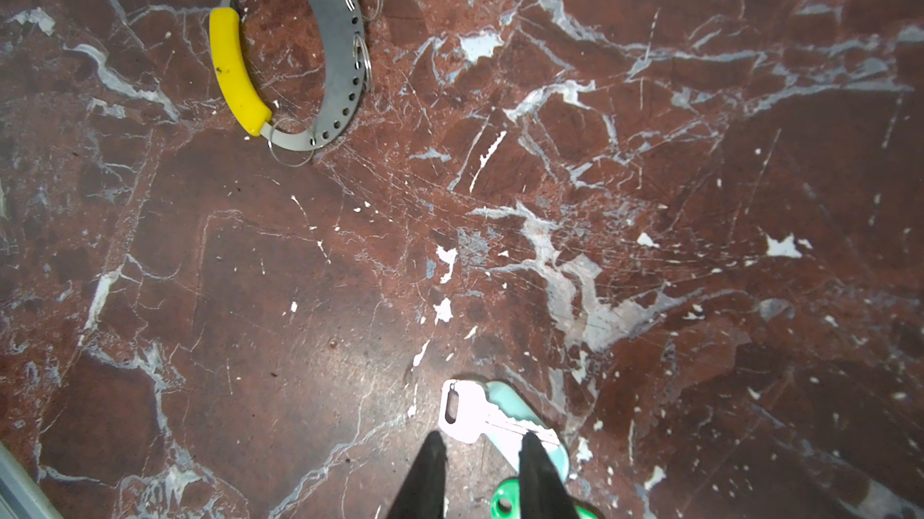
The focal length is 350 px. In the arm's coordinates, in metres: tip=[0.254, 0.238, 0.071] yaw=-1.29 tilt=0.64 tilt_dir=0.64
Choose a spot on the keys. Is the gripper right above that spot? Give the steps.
Keys: at (465, 411)
Going straight down, the gripper lands at: (507, 390)
Offset right in the image ≈ -0.019 m
Offset up in the image ≈ -0.009 m
Image right, in the arm's axes = (cos(yaw), sin(yaw)) = (cos(-1.29), sin(-1.29)) = (0.277, -0.961)
Image up, in the arm's axes = (-sin(yaw), cos(yaw)) = (0.961, 0.277)
Move = offset right × image right + offset up × image up = -0.019 × (0.277, -0.961) + (-0.009) × (0.961, 0.277) = (-0.014, 0.016) m
Goal = tip + move = (0.254, 0.238) + (-0.014, 0.016) = (0.240, 0.254) m
Length of the move = √((-0.014)² + 0.016²) = 0.021 m
Lined up (within 0.02 m)? 0.021 ≥ 0.02, so no
